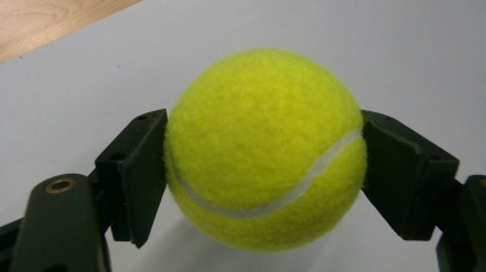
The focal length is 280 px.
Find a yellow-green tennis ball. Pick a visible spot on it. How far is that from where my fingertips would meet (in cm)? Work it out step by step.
Where the fingertips would meet: at (255, 141), depth ≈ 10.8 cm
Yellow-green tennis ball: at (266, 164), depth ≈ 6.1 cm
Ahead = object depth - fingertip depth = 6.1 - 10.8 = -4.7 cm
Right of the fingertips ≈ 0.0 cm
Down from the fingertips ≈ 0.7 cm
Distance = √(ahead² + right² + down²) = √((-4.7)² + 0.0² + 0.7²) = 4.8 cm
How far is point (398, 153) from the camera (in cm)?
8.0
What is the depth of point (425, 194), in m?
0.074
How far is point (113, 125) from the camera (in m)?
0.173
